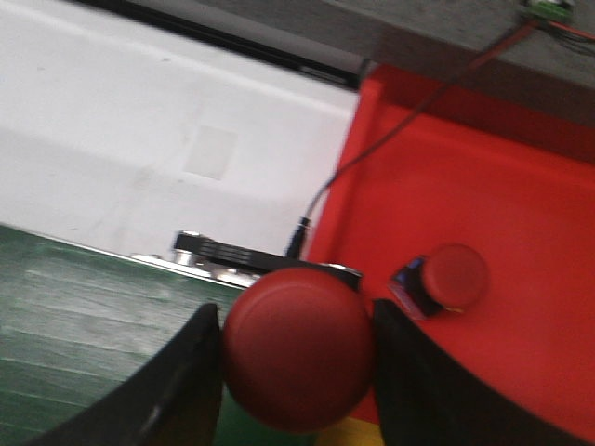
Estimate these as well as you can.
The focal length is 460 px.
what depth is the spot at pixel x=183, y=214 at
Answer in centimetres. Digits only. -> 33.5
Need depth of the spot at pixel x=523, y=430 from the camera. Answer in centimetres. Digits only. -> 6.3
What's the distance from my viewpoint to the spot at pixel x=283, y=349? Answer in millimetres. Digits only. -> 104
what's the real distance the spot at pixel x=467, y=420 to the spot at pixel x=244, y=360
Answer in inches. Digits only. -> 2.0
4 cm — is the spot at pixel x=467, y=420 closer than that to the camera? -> No.
